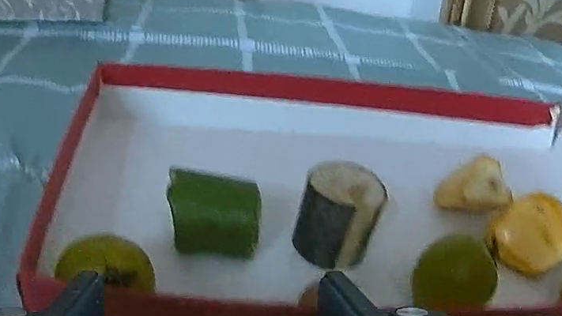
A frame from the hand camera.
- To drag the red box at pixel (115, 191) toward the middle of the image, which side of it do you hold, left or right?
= right
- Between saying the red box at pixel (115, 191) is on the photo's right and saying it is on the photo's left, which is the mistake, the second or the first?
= the first
